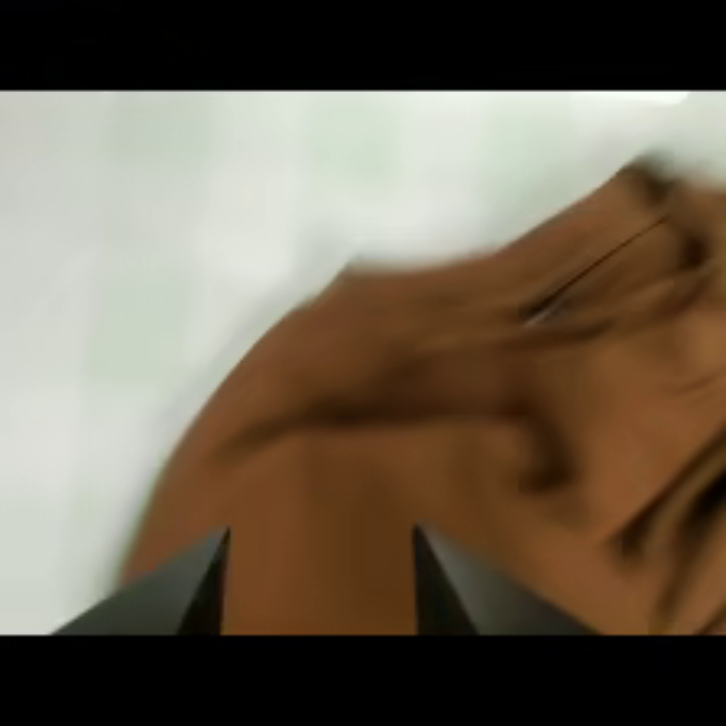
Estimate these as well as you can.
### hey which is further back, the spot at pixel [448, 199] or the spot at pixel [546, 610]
spot at pixel [448, 199]

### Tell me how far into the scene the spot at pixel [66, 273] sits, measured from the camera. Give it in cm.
30.2

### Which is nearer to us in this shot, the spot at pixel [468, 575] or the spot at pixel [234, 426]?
spot at pixel [468, 575]

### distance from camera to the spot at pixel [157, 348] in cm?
30.7

